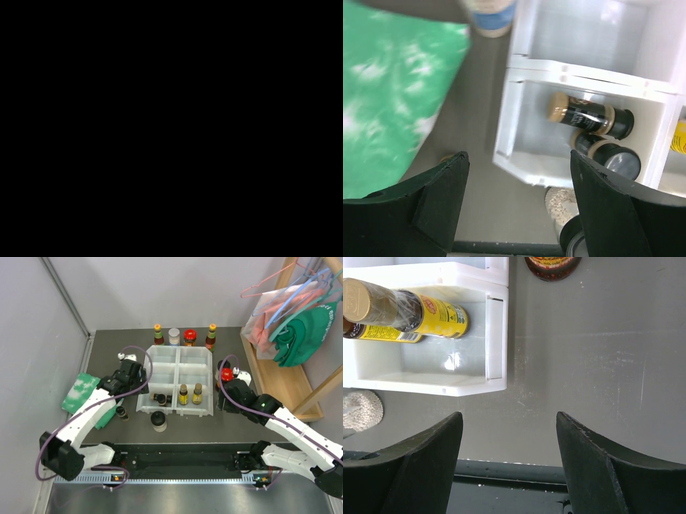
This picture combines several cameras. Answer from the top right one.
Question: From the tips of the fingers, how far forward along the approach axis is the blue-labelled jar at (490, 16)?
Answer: approx. 0.114 m

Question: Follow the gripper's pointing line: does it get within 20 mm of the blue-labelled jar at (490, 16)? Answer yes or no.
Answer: no

